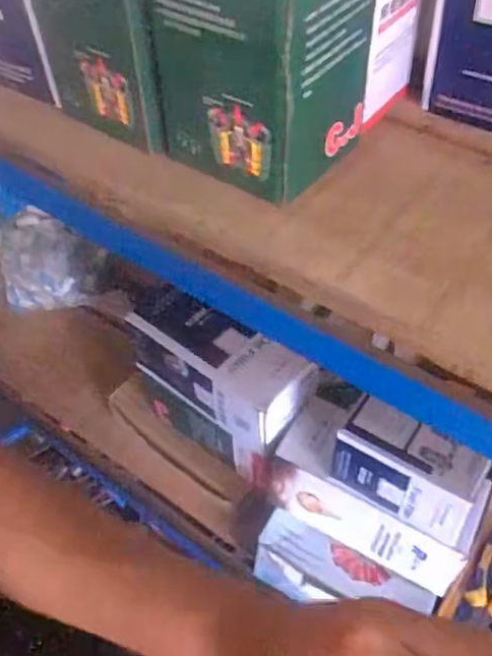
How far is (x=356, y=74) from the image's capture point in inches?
15.52

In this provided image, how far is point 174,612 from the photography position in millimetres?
314

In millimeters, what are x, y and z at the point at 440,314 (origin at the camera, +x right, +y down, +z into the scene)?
(108, -8, 340)

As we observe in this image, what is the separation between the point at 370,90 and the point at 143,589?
0.347m

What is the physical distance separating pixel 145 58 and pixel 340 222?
0.525ft

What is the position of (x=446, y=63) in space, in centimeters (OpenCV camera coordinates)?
(14.4, -19.0, 43.8)

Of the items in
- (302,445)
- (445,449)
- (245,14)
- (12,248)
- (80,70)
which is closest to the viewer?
(245,14)

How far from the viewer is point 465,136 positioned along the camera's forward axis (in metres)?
0.452

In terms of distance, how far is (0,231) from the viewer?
1013 millimetres

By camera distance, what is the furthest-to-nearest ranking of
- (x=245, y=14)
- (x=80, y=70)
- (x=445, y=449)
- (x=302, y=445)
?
(x=302, y=445)
(x=445, y=449)
(x=80, y=70)
(x=245, y=14)

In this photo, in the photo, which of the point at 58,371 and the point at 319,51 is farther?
the point at 58,371

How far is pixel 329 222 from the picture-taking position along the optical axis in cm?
39.1

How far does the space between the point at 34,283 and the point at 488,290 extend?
78.8 cm

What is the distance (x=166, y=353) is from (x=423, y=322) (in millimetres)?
411

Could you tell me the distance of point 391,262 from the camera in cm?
36.8

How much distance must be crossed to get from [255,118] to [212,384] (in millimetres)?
363

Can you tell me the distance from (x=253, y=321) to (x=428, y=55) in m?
0.253

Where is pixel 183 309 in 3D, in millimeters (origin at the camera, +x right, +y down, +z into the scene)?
(-73, -22, 724)

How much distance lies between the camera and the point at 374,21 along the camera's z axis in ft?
1.260

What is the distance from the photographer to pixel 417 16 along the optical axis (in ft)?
1.430

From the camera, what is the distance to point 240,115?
1.208 feet

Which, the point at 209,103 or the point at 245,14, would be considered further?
the point at 209,103
